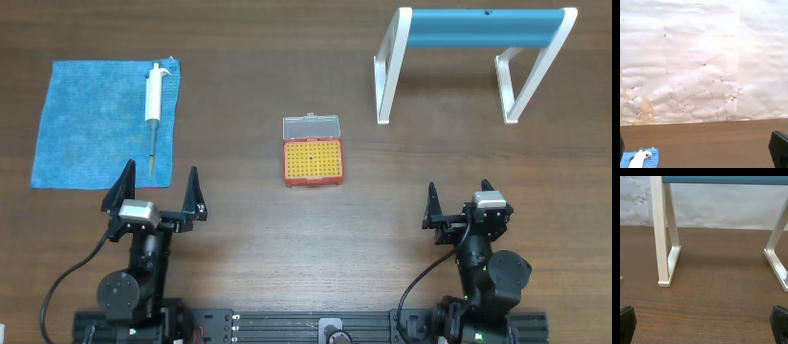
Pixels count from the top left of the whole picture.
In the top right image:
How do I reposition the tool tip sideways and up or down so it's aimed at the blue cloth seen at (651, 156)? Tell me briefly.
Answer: Just 5.2 in left and 12.0 in down.
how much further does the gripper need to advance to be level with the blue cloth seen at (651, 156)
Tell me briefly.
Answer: Close to 8.5 in.
